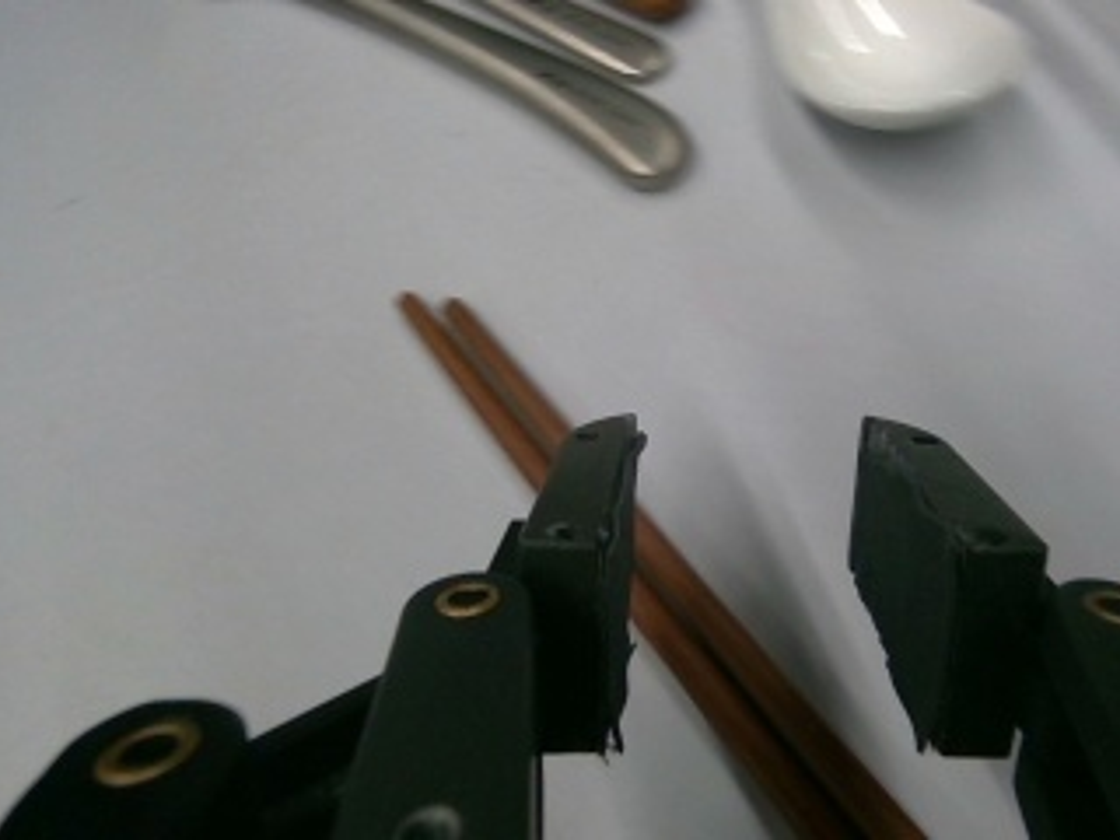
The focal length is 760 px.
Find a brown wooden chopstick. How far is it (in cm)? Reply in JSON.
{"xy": [778, 771], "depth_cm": 11.2}
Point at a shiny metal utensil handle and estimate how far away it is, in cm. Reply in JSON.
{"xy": [631, 134], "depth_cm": 15.9}
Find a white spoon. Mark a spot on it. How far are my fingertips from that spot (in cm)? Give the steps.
Where the fingertips would meet: pixel (731, 464), depth ≈ 11.2 cm
White spoon: pixel (897, 61), depth ≈ 14.8 cm
Forward = object depth - fingertip depth = 14.8 - 11.2 = 3.6 cm
Right of the fingertips ≈ 3.5 cm
Down from the fingertips ≈ -7.7 cm
Straight-line distance = √(forward² + right² + down²) = √(3.6² + 3.5² + (-7.7)²) = 9.2 cm
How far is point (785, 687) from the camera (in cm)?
11.7
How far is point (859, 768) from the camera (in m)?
0.111
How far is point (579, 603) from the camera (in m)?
0.069
